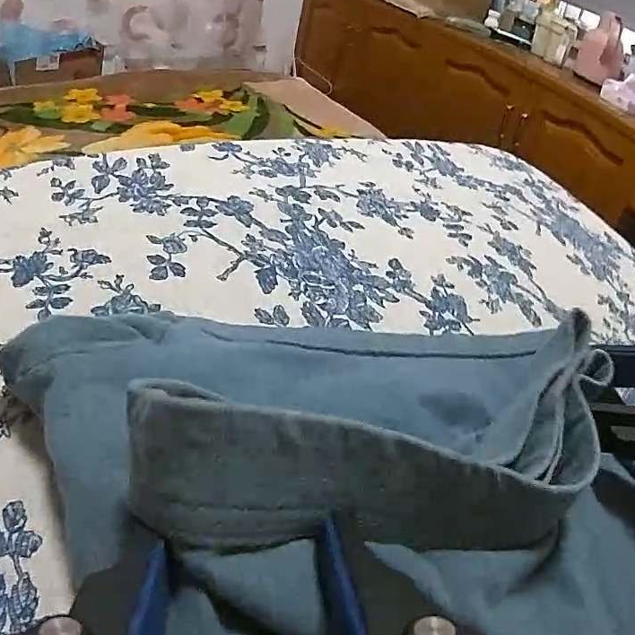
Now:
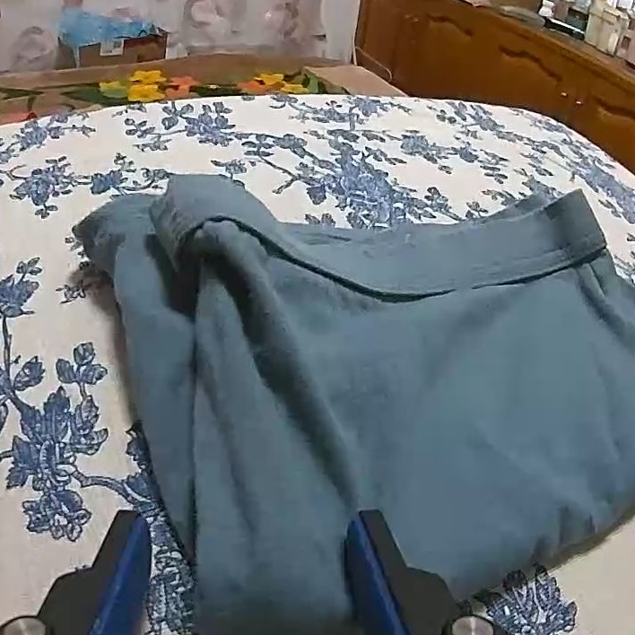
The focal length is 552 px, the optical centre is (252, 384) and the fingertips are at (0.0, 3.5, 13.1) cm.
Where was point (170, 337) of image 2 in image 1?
[110, 500]
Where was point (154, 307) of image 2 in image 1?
[90, 461]
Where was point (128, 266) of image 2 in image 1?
[58, 416]
